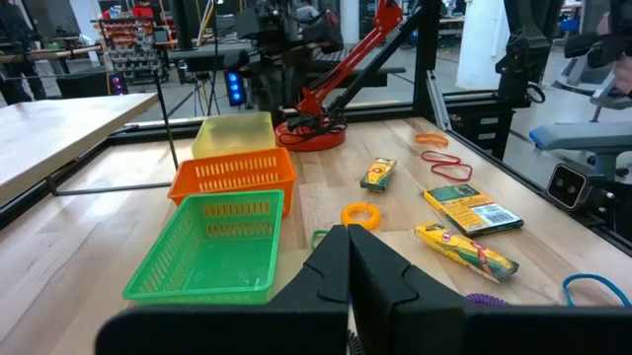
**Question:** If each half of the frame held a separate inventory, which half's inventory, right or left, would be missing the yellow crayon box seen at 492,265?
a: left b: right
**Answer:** a

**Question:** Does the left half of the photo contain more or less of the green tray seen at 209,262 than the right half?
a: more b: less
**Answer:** a

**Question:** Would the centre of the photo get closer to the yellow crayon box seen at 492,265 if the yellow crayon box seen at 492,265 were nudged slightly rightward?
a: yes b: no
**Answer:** b

